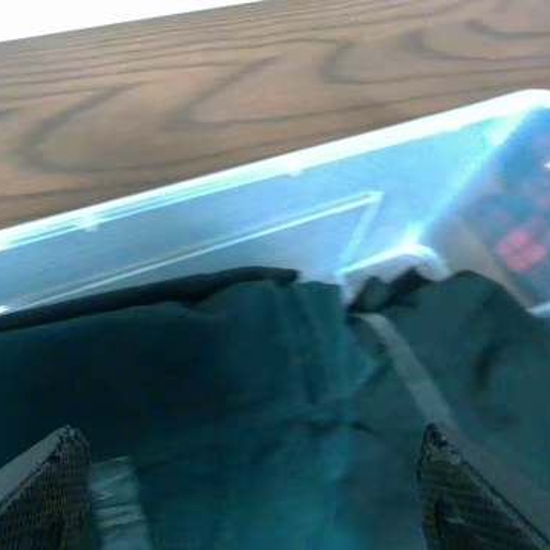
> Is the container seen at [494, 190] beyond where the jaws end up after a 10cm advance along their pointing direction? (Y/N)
Y.
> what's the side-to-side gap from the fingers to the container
Right: 13.8cm.
